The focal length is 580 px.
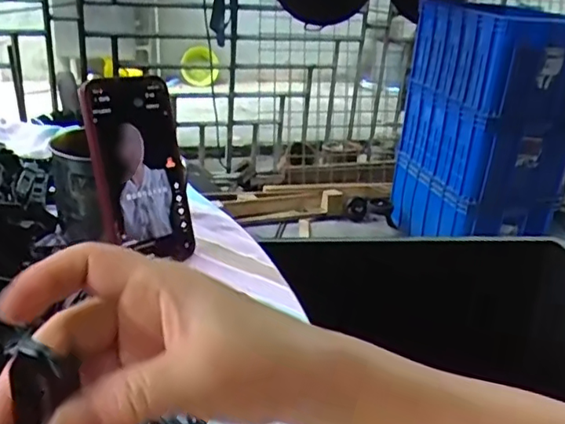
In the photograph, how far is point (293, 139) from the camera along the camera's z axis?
9.522 feet

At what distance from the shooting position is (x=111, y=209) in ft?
1.554

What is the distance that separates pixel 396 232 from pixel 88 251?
2.440 metres

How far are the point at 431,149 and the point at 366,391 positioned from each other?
2008 millimetres

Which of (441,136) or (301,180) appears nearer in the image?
(441,136)

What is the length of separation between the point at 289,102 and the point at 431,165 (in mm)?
866

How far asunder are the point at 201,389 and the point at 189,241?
319 mm

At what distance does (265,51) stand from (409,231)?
1.078 metres

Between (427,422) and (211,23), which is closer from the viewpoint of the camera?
(427,422)

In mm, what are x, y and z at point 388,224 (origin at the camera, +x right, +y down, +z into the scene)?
(467, 57, 2570)

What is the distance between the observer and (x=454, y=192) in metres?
2.077

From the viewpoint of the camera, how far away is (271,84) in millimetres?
2648

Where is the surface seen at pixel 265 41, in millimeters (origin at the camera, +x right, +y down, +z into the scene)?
(-77, -778, 2649)

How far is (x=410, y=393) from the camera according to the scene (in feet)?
0.862

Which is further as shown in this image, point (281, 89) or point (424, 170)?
point (281, 89)

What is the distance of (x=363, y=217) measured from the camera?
8.580 feet

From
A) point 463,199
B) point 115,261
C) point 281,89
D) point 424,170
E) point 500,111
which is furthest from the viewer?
point 281,89

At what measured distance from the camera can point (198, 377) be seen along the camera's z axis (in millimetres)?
205

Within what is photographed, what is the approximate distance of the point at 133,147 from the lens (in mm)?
484

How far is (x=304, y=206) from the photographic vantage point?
263.1 cm

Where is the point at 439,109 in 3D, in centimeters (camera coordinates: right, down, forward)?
(55.8, -36.3, 206.1)

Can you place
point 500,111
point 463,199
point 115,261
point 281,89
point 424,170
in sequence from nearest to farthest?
point 115,261
point 500,111
point 463,199
point 424,170
point 281,89

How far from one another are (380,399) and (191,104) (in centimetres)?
271.8
